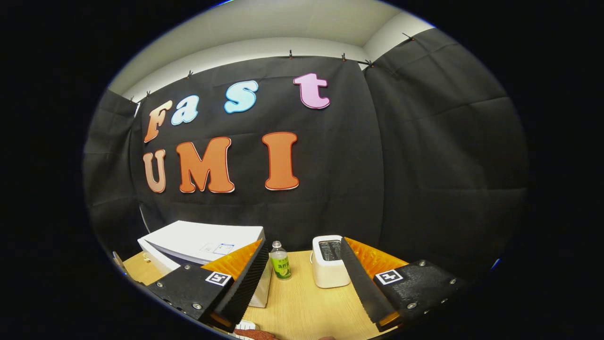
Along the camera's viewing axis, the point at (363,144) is 74.6 cm out.
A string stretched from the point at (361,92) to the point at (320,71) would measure 29.3 cm.
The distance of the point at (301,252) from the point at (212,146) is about 76.0 cm.
